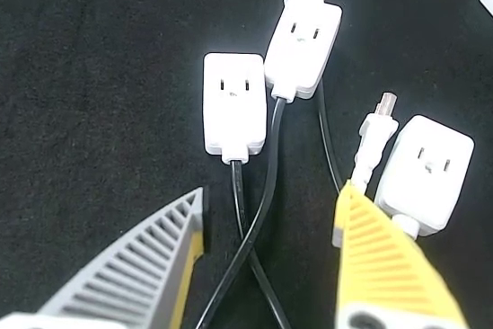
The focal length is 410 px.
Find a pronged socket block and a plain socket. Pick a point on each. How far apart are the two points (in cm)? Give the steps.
Pronged socket block: at (303, 41), depth ≈ 20.6 cm
Plain socket: at (235, 103), depth ≈ 19.0 cm
Gap in the image plane ≈ 4.7 cm
Depth gap = 20.6 − 19.0 = 1.6 cm
Straight-line distance = √(gap in the image plane² + depth gap²) = √(4.7² + 1.6²) = 5.0 cm
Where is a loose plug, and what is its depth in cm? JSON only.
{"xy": [375, 132], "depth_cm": 19.0}
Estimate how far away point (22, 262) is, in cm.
17.0
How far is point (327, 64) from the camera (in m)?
0.23
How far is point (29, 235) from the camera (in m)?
0.17
